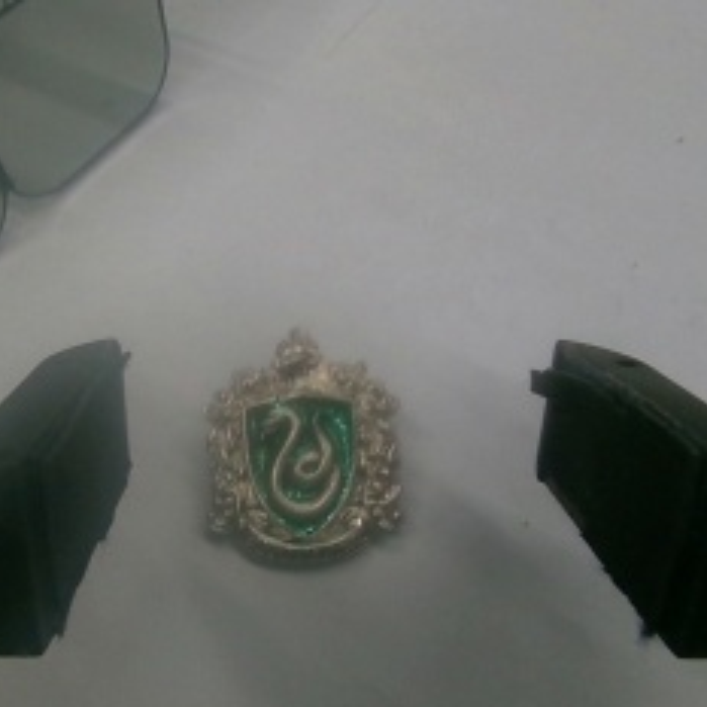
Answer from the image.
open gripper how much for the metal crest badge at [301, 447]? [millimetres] 34 millimeters.
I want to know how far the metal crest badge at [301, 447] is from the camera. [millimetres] 118 millimeters.
